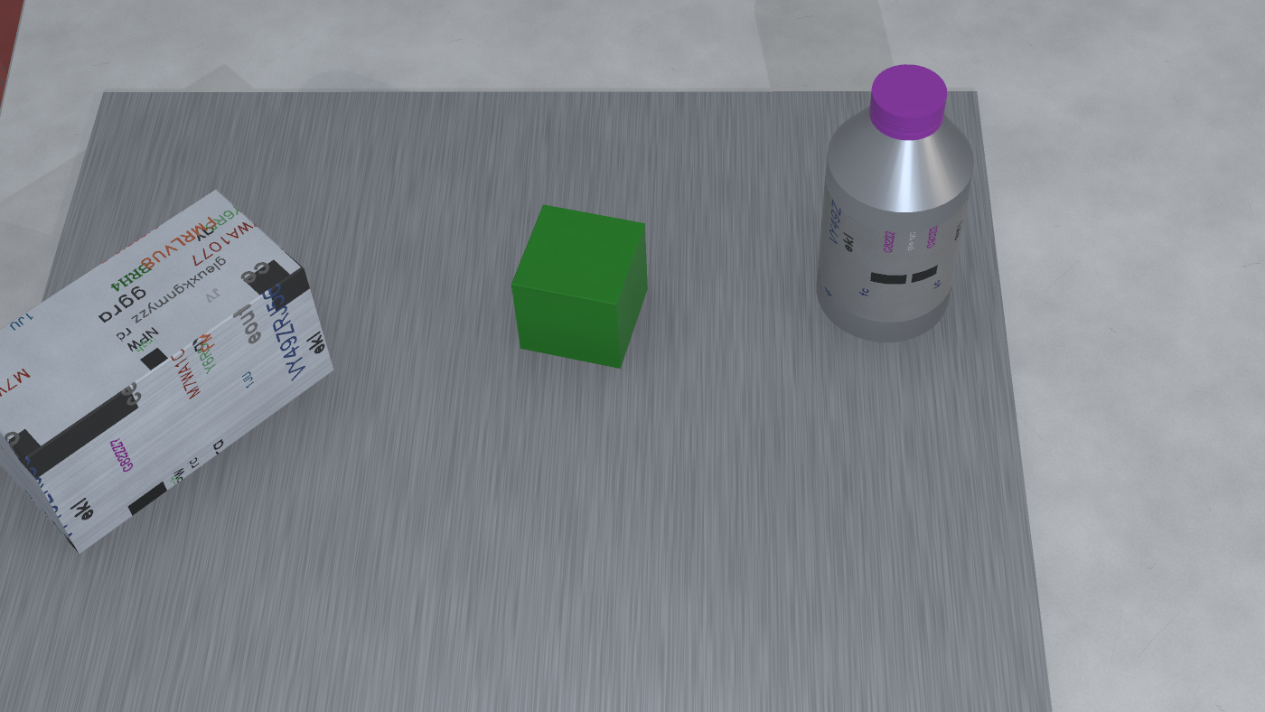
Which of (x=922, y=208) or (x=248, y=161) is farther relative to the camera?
(x=248, y=161)

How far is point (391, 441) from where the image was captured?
75.3 centimetres

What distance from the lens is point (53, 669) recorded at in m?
0.693

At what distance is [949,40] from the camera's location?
2.928 ft

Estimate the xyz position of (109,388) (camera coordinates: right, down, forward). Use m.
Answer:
(-0.207, 0.013, 0.683)

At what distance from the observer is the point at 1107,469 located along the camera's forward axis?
73.5 centimetres

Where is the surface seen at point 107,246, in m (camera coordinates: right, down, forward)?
(-0.250, -0.052, 0.825)

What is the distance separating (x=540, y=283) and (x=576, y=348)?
4.1cm

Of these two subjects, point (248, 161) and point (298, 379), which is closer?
point (298, 379)

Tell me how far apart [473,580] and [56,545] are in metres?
0.178

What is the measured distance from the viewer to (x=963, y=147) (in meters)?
0.714

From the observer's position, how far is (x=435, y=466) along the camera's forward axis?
2.441ft

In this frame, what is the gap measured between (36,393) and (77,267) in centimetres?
14.8

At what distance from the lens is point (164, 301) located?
2.324ft

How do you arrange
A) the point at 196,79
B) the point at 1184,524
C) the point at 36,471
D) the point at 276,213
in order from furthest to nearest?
the point at 196,79, the point at 276,213, the point at 1184,524, the point at 36,471

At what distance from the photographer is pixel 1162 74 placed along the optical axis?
0.873 meters

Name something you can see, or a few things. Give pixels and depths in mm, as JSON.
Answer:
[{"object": "bottle", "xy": [894, 210], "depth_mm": 704}]

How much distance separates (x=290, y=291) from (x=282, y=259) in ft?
0.045
